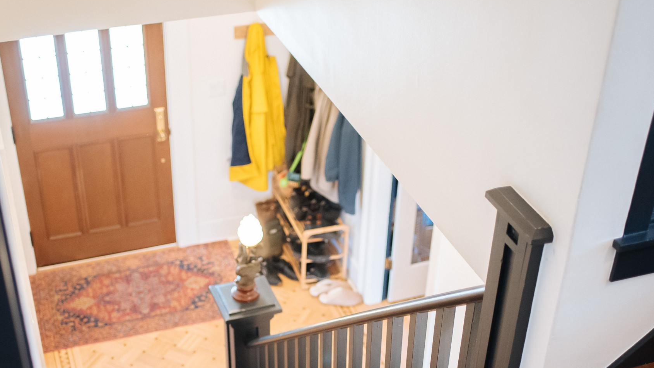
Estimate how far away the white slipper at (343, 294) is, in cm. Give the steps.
Edge pixels: (319, 296), (361, 296)
Real span across the view ≈ 31.1 cm
Span in the image = 361 - 319 = 42 px
Focal length ≈ 810 px
Depth = focal length × real span / span in the image = 810 × 31.1 / 42 = 599.8 cm
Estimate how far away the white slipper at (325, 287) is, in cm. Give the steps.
Edge pixels: (311, 295), (343, 281)
Real span across the view ≈ 26.2 cm
Span in the image = √((343 - 311)² + (295 - 281)²) = 35 px
Depth = focal length × real span / span in the image = 810 × 26.2 / 35 = 606.3 cm
